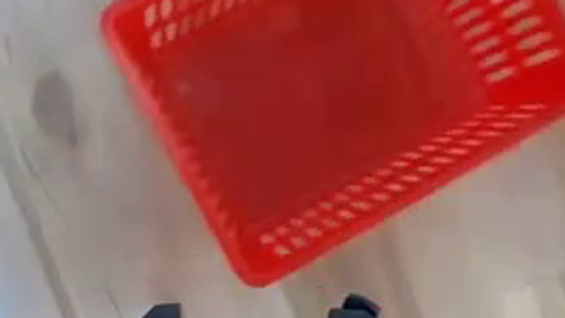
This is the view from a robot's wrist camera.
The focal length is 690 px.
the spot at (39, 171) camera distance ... 28.7 centimeters.
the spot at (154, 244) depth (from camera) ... 29.4 centimeters.
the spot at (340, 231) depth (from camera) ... 26.4 centimeters.
